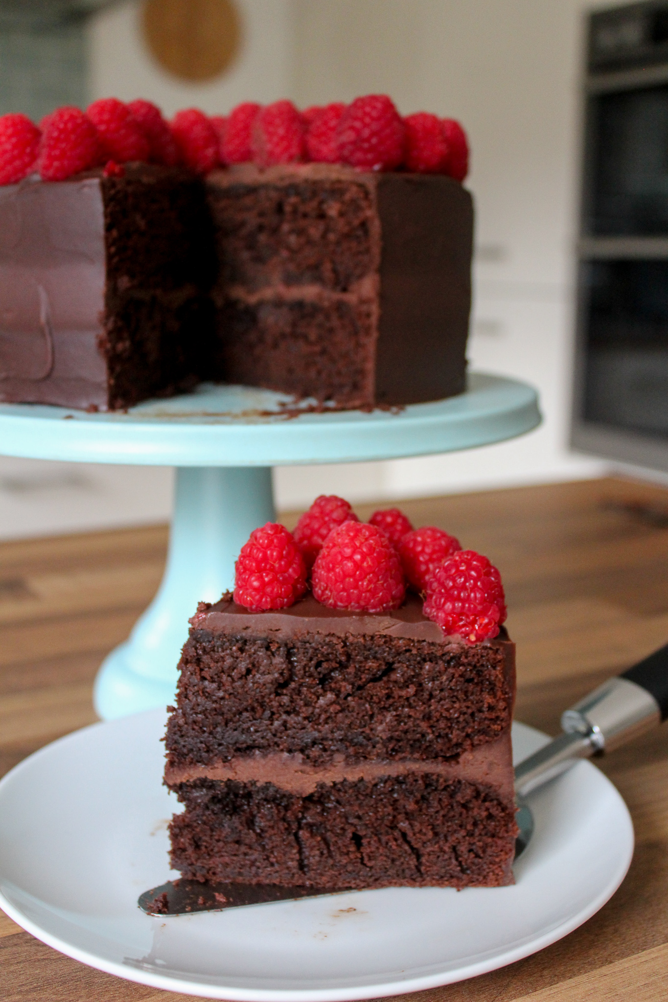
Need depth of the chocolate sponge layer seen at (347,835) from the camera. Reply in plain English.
In camera coordinates, the chocolate sponge layer seen at (347,835) has a depth of 0.408m.
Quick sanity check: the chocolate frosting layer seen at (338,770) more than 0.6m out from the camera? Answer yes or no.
No
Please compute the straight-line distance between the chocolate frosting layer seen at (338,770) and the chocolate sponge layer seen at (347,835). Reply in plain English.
From the chocolate frosting layer seen at (338,770) to the chocolate sponge layer seen at (347,835) it is 0.018m.
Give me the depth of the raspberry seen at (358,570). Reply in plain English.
The distance from the camera to the raspberry seen at (358,570) is 0.391m.
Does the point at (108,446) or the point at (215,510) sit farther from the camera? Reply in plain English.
Of the point at (108,446) and the point at (215,510), the one farther from the camera is the point at (215,510).
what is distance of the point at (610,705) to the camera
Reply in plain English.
The camera is separated from the point at (610,705) by 0.441m.
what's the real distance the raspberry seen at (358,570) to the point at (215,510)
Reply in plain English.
Measured point to point, the raspberry seen at (358,570) and the point at (215,510) are 0.146m apart.
